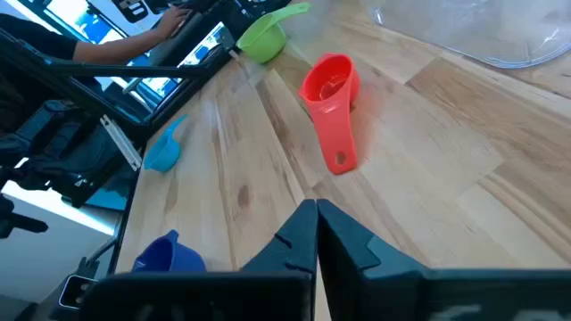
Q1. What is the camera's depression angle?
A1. 35 deg

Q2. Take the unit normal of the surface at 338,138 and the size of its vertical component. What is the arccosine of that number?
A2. 20 deg

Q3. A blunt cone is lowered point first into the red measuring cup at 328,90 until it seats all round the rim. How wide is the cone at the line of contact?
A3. 56mm

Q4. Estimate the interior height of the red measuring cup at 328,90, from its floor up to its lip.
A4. 24mm

